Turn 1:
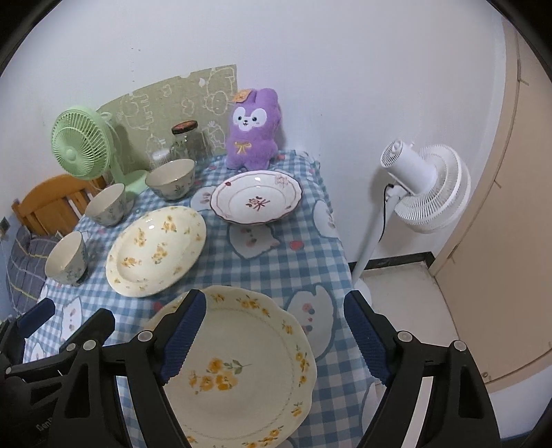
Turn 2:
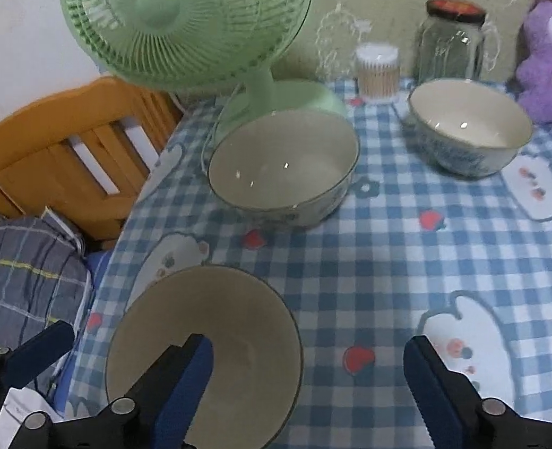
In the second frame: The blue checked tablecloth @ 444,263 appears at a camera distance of 240 millimetres.
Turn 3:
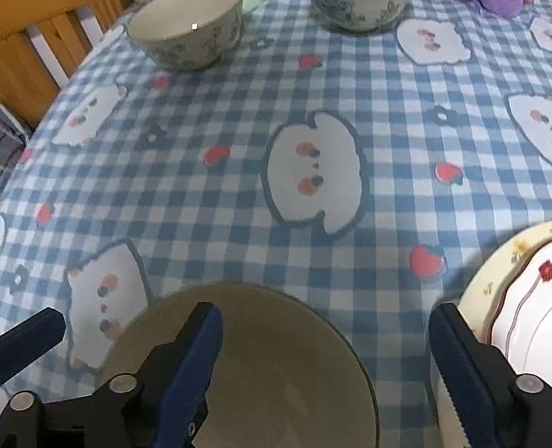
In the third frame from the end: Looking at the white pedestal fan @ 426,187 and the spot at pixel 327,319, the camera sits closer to the spot at pixel 327,319.
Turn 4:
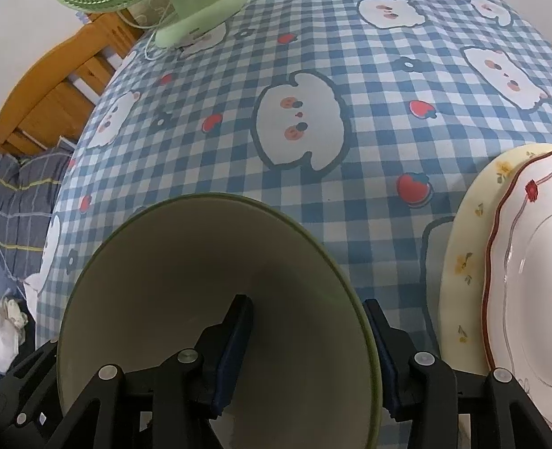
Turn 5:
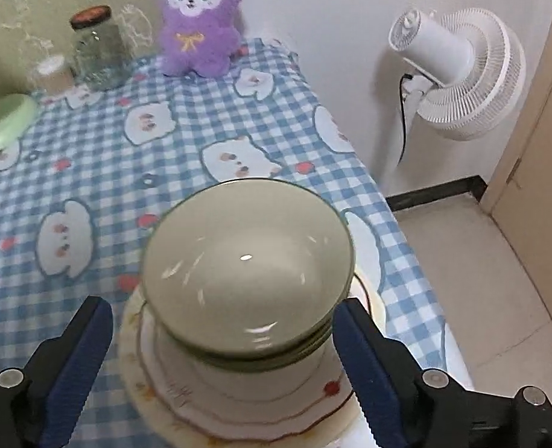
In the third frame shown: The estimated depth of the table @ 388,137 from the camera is 284 millimetres.
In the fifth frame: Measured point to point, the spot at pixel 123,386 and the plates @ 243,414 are 116 millimetres apart.
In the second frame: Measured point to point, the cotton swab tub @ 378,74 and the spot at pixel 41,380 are 880 millimetres apart.
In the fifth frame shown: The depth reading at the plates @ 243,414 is 234 millimetres.
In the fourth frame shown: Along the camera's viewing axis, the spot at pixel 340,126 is 200 millimetres out.
